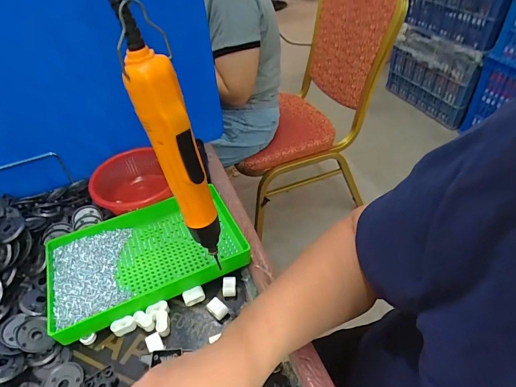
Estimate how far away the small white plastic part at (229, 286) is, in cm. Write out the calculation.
Opposite edges: (229, 276), (229, 297)
Real size across the line of sight ≈ 2.7 cm
Size in the image = 297 − 276 = 21 px
Focal length ≈ 340 px
Distance = focal length × real size / size in the image = 340 × 2.7 / 21 = 43.7 cm
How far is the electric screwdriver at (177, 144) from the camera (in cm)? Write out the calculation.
Opposite edges: (128, 50), (221, 268)
Real size across the line of sight ≈ 20.5 cm
Size in the image = √((221 − 128)² + (268 − 50)²) = 237 px
Distance = focal length × real size / size in the image = 340 × 20.5 / 237 = 29.4 cm
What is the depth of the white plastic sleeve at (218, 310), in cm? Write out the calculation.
Opposite edges: (210, 301), (225, 316)
Real size across the line of sight ≈ 2.7 cm
Size in the image = √((225 − 210)² + (316 − 301)²) = 21 px
Distance = focal length × real size / size in the image = 340 × 2.7 / 21 = 43.7 cm
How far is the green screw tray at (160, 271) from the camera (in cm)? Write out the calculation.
Opposite edges: (46, 331), (248, 242)
Real size across the line of sight ≈ 30.3 cm
Size in the image = √((248 − 46)² + (331 − 242)²) = 221 px
Distance = focal length × real size / size in the image = 340 × 30.3 / 221 = 46.6 cm
